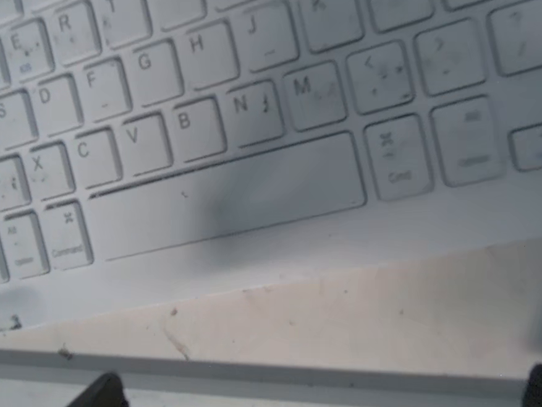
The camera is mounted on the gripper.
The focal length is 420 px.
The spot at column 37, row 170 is 0.0 centimeters above the work surface.
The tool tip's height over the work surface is 2.0 centimeters.
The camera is 10.9 centimeters above the work surface.
